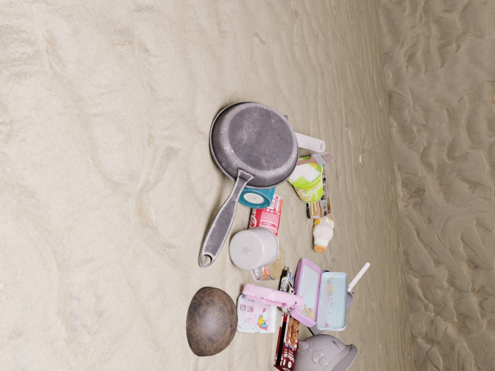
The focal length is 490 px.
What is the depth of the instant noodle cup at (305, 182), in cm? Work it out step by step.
Opposite edges: (308, 156), (308, 203)
Real span ≈ 13.0 cm
Span in pixels = 203 - 156 = 47 px
Distance = focal length · real span / span in pixels = 490 · 13.0 / 47 = 135.5 cm
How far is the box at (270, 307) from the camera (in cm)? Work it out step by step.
Opposite edges: (237, 305), (303, 305)
Real span ≈ 14.2 cm
Span in pixels = 303 - 237 = 66 px
Distance = focal length · real span / span in pixels = 490 · 14.2 / 66 = 105.4 cm
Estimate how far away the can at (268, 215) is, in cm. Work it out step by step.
Opposite edges: (277, 194), (271, 232)
Real span ≈ 8.3 cm
Span in pixels = √((277 - 271)² + (232 - 194)²) = 38 px
Distance = focal length · real span / span in pixels = 490 · 8.3 / 38 = 107.0 cm
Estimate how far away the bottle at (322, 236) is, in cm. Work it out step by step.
Opposite edges: (324, 216), (321, 252)
Real span ≈ 11.0 cm
Span in pixels = √((324 - 321)² + (252 - 216)²) = 36 px
Distance = focal length · real span / span in pixels = 490 · 11.0 / 36 = 149.7 cm
